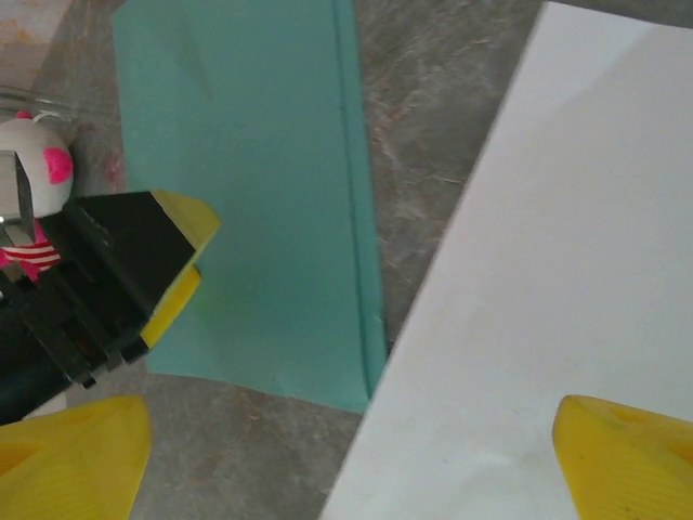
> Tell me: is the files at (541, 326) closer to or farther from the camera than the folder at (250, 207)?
Closer.
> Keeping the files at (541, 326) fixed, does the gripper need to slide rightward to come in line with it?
Yes.
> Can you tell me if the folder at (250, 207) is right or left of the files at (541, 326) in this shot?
Left.
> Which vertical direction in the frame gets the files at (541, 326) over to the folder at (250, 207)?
Up.
